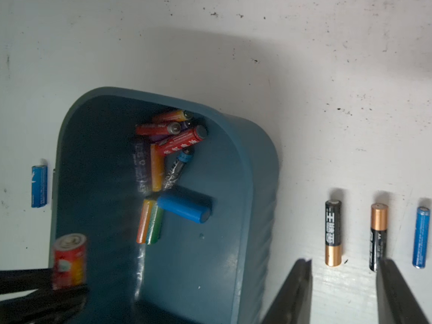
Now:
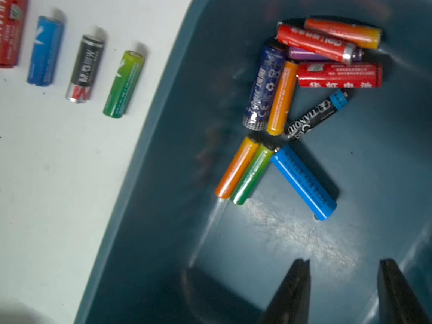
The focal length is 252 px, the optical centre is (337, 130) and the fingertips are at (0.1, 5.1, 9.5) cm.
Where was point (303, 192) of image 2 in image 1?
[187, 215]
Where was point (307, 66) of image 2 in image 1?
[159, 143]
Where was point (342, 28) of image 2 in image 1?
[167, 115]
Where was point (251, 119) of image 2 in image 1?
[140, 186]
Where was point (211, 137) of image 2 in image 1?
[120, 204]
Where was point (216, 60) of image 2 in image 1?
[91, 161]
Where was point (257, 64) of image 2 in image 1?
[129, 152]
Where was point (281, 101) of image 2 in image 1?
[153, 168]
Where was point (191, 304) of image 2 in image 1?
out of view
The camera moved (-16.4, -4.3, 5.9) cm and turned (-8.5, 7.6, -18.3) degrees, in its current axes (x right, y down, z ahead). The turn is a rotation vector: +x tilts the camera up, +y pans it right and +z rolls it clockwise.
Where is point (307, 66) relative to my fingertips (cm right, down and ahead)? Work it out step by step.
Same point in image 1: (159, 143)
Lens distortion: small
With the camera's turn undone = (159, 143) rotated by (8.5, -7.6, 18.3) degrees = (111, 35)
Shift in x = 111 - 307 = -196 px
Pixels from centre = 111 - 337 = -226 px
Depth = (focal length * move right - pixels from centre * move ahead) / shift = (252 * (-16.4) - (-226) * 5.9) / (-196) = (-4132.8 - (-1333.4)) / (-196) = -2799.4 / (-196) = 14.3 cm
Right of the camera ≈ -1.7 cm
Down from the camera ≈ -3.4 cm
Offset = (right, down, depth) - fingertips = (-1.7, -3.4, 14.3) - (0.1, 5.1, 9.5) = (-1.8, -8.5, 4.8) cm
If I closed now, would that point be between the fingertips? no
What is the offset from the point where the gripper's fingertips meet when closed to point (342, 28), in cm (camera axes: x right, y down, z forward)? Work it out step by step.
Same point in image 1: (167, 115)
Lens distortion: small
With the camera's turn undone = (167, 115) rotated by (8.5, -7.6, 18.3) degrees = (128, 7)
Shift in x = 128 - 342 = -214 px
Pixels from centre = 128 - 337 = -209 px
Depth = (focal length * move right - pixels from centre * move ahead) / shift = (252 * (-16.4) - (-209) * 5.9) / (-214) = (-4132.8 - (-1233.1)) / (-214) = -2899.7 / (-214) = 13.5 cm
Right of the camera ≈ 0.2 cm
Down from the camera ≈ -5.1 cm
Offset = (right, down, depth) - fingertips = (0.2, -5.1, 13.5) - (0.1, 5.1, 9.5) = (0.1, -10.2, 4.0) cm
If I closed now, would that point be between the fingertips? no
